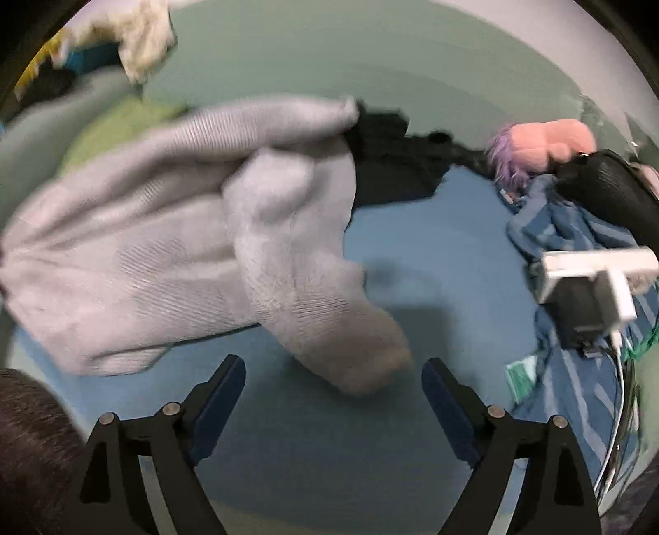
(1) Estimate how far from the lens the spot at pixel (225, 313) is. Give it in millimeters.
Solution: Around 174 millimeters
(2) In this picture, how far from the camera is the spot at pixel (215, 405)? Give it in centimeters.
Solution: Around 7.7 centimeters
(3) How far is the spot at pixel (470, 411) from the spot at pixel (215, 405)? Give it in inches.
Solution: Around 3.5 inches
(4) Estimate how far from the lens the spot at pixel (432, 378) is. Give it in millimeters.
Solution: Around 95 millimeters
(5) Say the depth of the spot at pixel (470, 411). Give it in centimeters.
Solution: Around 6.9 centimeters
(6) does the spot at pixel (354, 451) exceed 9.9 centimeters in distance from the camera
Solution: Yes
